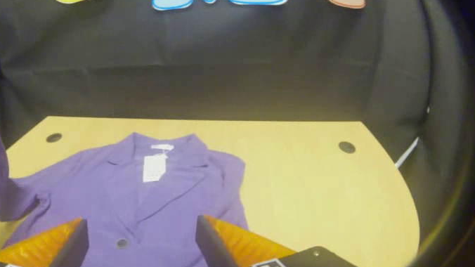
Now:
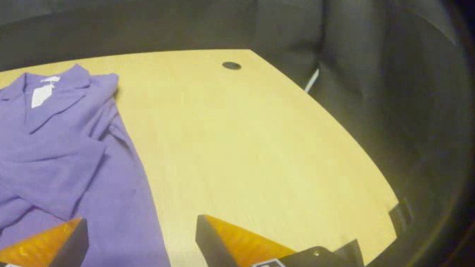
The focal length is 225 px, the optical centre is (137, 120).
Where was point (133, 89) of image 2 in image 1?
[257, 178]
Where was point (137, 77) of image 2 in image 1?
[256, 157]
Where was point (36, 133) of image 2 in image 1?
[150, 219]
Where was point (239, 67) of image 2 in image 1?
[353, 149]
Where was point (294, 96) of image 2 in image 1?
[395, 192]
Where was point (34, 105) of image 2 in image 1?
[145, 178]
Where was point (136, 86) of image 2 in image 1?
[255, 168]
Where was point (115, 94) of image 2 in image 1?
[239, 184]
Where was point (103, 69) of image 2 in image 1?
[220, 141]
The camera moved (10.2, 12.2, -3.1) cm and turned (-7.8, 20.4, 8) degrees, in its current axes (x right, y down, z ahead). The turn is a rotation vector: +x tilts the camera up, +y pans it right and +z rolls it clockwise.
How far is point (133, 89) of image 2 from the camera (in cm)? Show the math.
Match in image 1: (257, 178)
Lens distortion: too large to triangulate
Depth ≈ 48.0 cm
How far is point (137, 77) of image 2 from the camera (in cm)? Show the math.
Match in image 1: (256, 157)
Lens distortion: too large to triangulate
Depth ≈ 52.8 cm
